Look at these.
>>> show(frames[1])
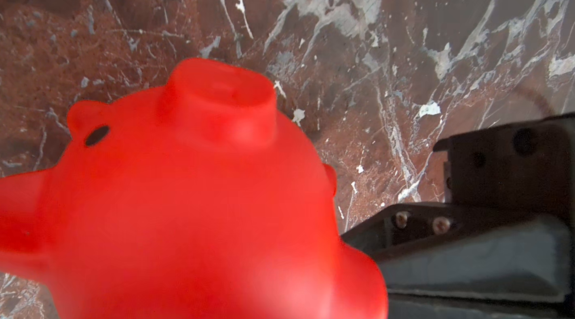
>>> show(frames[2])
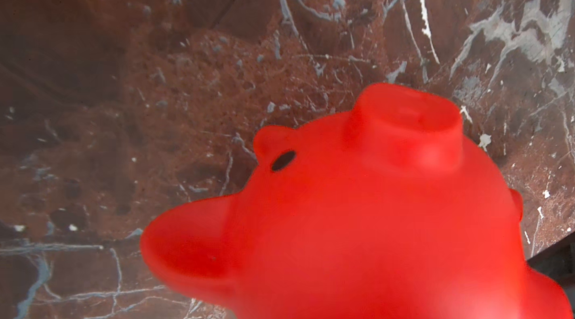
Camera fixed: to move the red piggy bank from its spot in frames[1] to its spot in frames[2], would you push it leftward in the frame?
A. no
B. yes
A
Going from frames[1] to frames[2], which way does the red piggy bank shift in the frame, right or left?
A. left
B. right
B
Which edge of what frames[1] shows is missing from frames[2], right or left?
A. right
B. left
A
